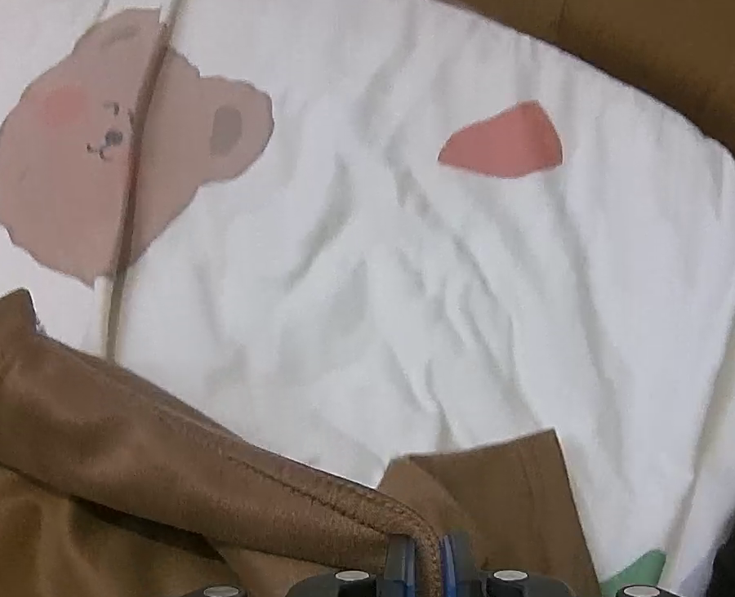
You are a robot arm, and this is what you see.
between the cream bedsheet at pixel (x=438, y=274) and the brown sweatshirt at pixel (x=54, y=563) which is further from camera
The cream bedsheet is further away.
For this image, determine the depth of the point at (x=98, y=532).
16.8 cm or so.
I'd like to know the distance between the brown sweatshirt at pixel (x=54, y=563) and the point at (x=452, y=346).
19.9 cm or so.
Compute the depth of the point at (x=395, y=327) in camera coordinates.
Estimated at 29.2 cm.
